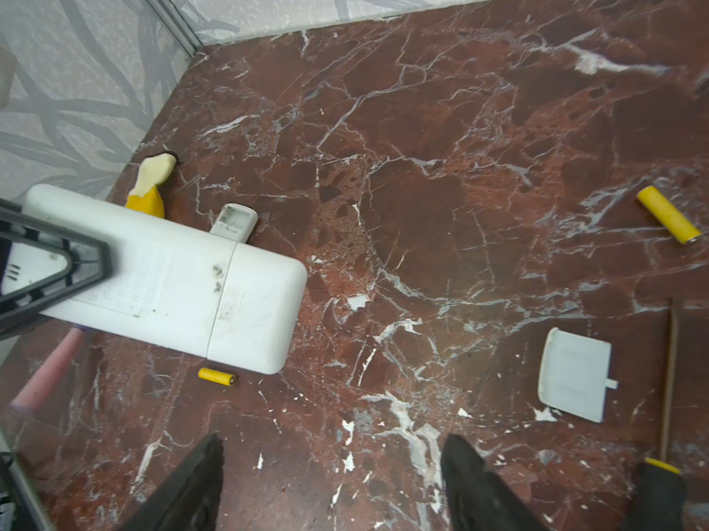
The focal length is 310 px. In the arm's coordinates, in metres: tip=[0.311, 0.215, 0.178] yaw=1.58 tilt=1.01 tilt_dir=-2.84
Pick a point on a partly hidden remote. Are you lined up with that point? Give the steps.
Partly hidden remote: pixel (235, 223)
Where the gripper would land if lowered straight down: (421, 445)
Gap right in the image ≈ -0.187 m
Gap up in the image ≈ 0.228 m
Image right, in the arm's axes = (cos(yaw), sin(yaw)) = (cos(1.58), sin(1.58)) = (-0.009, 1.000)
Image up, in the arm's axes = (-sin(yaw), cos(yaw)) = (-1.000, -0.009)
Move = gap right × image right + gap up × image up = -0.187 × (-0.009, 1.000) + 0.228 × (-1.000, -0.009) = (-0.226, -0.189) m
Goal = tip + move = (0.311, 0.215) + (-0.226, -0.189) = (0.085, 0.026) m
Distance to move = √((-0.226)² + (-0.189)²) = 0.295 m
Lined up (within 0.02 m)? 0.295 ≥ 0.02, so no
